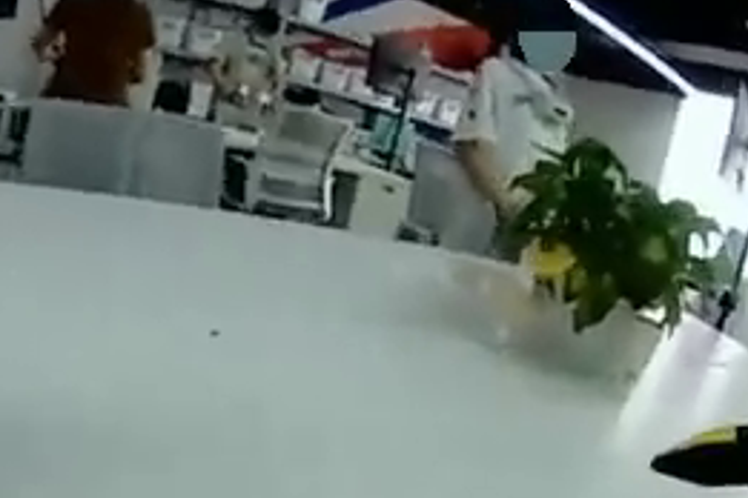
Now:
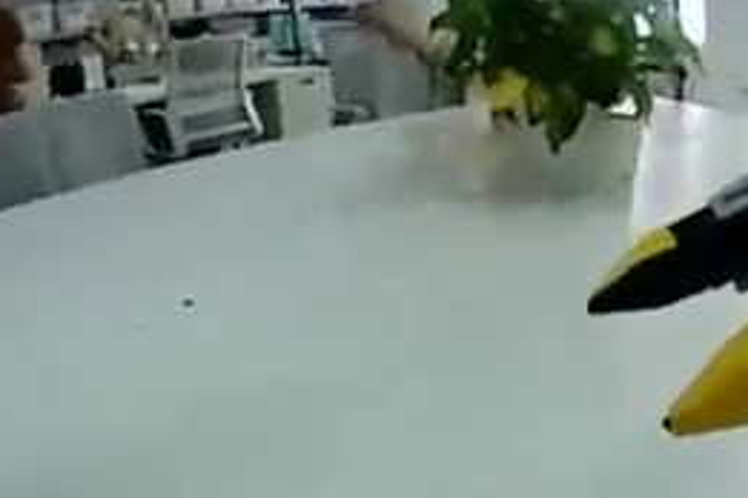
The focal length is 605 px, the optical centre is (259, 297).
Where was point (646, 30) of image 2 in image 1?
[700, 252]
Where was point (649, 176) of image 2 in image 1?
[663, 384]
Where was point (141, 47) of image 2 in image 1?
[252, 94]
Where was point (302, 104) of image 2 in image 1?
[375, 207]
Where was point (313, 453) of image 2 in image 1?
[274, 485]
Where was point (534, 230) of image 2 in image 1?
[532, 390]
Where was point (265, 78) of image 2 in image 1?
[351, 170]
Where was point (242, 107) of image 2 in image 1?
[320, 188]
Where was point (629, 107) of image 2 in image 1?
[658, 315]
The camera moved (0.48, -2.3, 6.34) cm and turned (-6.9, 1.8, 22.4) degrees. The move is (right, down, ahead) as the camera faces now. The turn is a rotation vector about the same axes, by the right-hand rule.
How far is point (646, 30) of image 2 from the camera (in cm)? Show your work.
Match in image 1: (700, 252)
Lens distortion: too large to triangulate
Estimated depth ≈ 61.0 cm
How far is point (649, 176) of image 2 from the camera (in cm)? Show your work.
Match in image 1: (663, 384)
Lens distortion: too large to triangulate
Estimated depth ≈ 80.4 cm
